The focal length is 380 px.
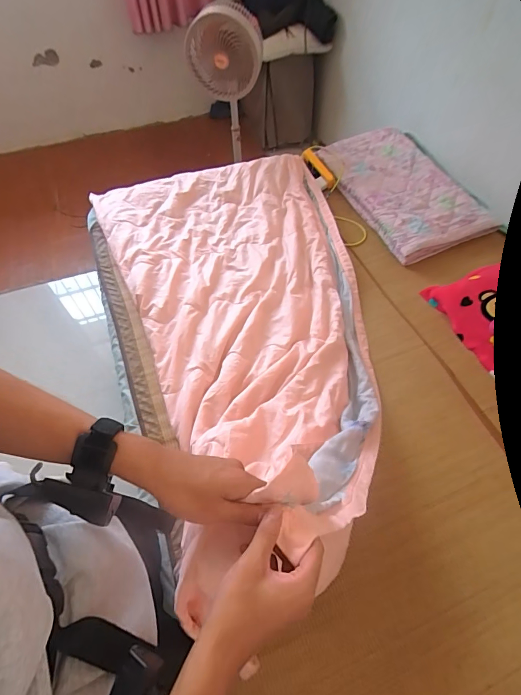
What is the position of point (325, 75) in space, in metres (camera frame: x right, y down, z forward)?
(0.365, -1.521, 2.110)

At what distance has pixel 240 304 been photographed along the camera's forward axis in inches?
48.83

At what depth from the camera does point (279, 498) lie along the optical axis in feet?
1.279

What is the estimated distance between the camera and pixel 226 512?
0.367 m

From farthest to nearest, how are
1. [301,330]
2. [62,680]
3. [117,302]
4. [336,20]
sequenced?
[336,20], [117,302], [301,330], [62,680]

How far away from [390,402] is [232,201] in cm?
98.4

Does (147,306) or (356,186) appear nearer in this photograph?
(147,306)

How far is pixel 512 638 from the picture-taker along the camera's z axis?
2.523 ft

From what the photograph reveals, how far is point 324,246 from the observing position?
136.2 centimetres

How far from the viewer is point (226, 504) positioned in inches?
14.54

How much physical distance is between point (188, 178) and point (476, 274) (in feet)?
3.740

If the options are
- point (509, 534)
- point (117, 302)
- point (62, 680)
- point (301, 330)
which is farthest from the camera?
point (117, 302)

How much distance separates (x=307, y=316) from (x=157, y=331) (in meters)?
0.469

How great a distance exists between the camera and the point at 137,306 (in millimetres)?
1238

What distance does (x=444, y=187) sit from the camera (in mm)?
1432

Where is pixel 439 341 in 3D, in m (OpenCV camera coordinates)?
(0.563, -0.019, 1.187)

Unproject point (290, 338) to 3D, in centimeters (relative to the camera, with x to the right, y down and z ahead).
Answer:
(9.0, -2.7, 113.9)

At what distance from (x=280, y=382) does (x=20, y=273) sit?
1709 millimetres

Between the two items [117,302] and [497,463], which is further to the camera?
[117,302]

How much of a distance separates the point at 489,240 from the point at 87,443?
1.510m

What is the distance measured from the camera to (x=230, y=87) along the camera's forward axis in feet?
5.074

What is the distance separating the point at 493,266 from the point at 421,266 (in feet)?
0.728

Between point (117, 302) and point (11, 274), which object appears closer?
point (117, 302)
